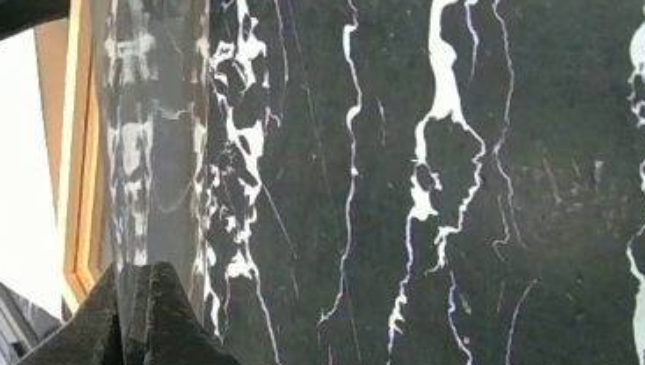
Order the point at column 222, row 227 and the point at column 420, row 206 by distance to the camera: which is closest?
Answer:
The point at column 420, row 206.
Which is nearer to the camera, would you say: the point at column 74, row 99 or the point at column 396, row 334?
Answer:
The point at column 396, row 334.
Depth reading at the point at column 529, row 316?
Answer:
0.188 meters.
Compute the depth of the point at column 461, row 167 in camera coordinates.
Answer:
0.200 meters.
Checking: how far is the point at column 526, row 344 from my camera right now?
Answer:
0.190 meters.
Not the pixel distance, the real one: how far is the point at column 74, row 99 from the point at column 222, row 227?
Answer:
0.134 meters.
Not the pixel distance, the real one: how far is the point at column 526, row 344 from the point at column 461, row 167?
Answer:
0.045 meters.
